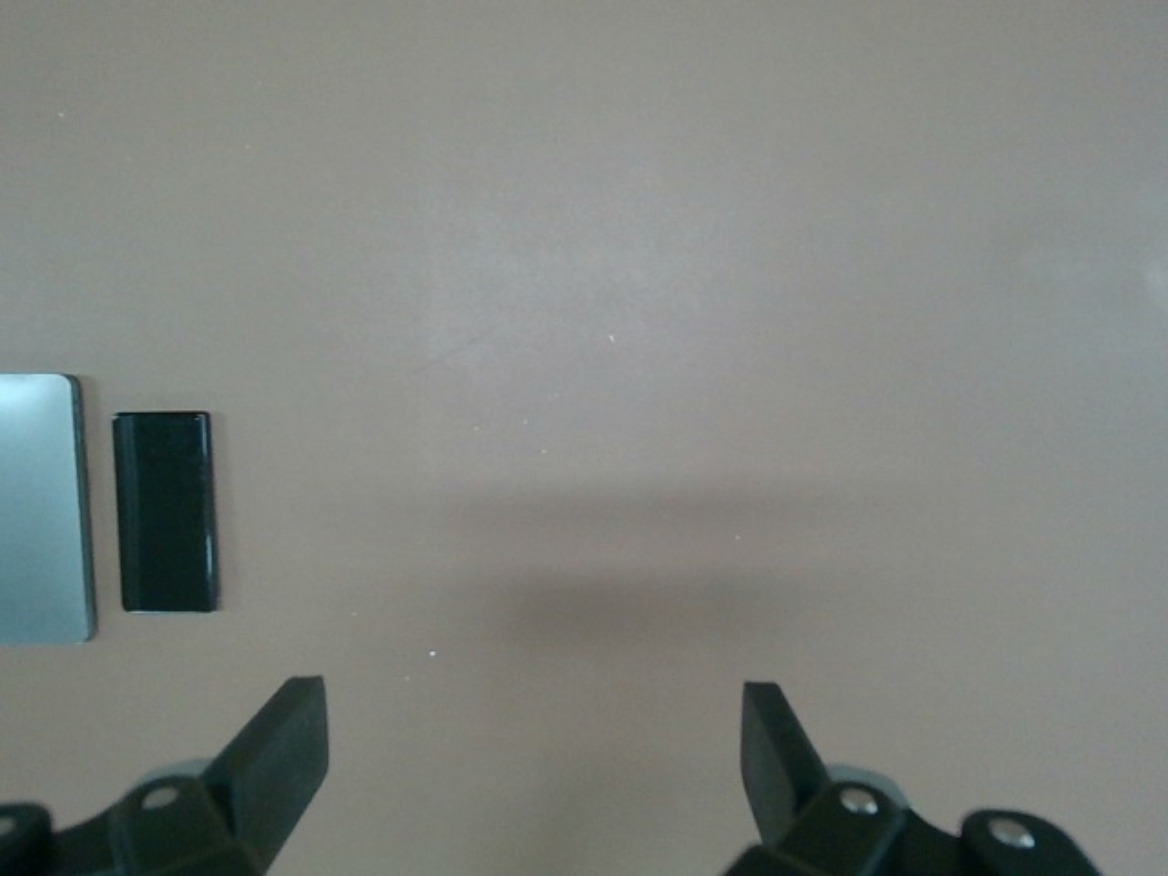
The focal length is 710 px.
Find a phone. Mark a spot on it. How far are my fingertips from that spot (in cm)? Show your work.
Where the fingertips would meet: pixel (542, 697), depth ≈ 16.4 cm
Phone: pixel (165, 511), depth ≈ 54.3 cm
Ahead = object depth - fingertip depth = 54.3 - 16.4 = 37.9 cm
Right of the fingertips ≈ -31.7 cm
Down from the fingertips ≈ -0.5 cm
Total distance = sqrt(ahead^2 + right^2 + down^2) = sqrt(37.9^2 + (-31.7)^2 + (-0.5)^2) = 49.4 cm
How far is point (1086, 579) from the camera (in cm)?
55.3
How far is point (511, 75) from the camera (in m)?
0.519
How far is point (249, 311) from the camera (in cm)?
53.6
